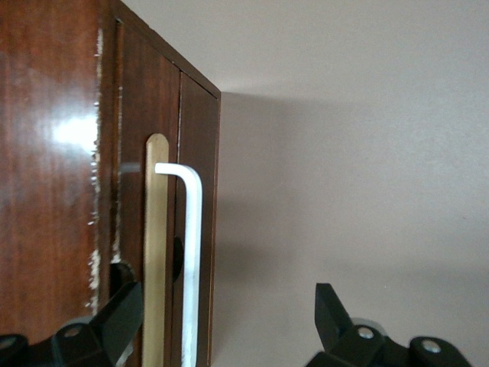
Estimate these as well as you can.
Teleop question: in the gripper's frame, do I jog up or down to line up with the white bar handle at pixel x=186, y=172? up
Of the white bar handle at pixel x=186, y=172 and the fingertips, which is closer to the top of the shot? the white bar handle at pixel x=186, y=172
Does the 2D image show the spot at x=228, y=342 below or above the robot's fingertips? below
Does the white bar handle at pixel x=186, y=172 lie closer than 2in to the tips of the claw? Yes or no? no
